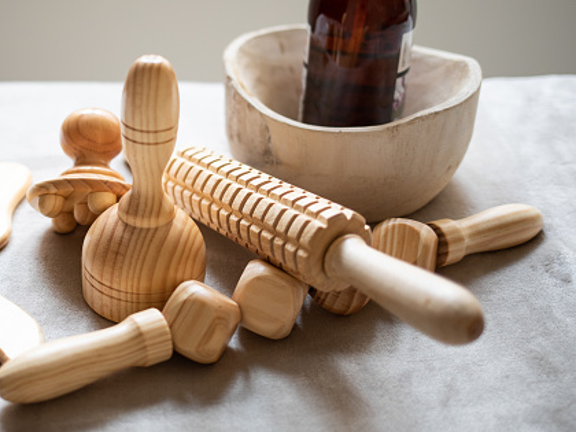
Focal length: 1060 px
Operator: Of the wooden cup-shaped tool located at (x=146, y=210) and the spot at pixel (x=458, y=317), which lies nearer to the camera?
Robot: The closer one is the spot at pixel (x=458, y=317).
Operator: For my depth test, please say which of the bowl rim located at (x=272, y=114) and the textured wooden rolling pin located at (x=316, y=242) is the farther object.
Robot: It would be the bowl rim.
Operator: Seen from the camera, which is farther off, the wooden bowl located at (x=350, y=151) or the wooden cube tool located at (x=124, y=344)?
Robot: It would be the wooden bowl.
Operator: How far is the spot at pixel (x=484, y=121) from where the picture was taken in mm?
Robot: The depth is 1061 millimeters.
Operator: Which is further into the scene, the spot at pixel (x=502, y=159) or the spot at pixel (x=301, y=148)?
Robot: The spot at pixel (x=502, y=159), it's more distant.
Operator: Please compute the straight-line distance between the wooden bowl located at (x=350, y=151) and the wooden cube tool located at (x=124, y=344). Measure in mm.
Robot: roughly 241 millimeters
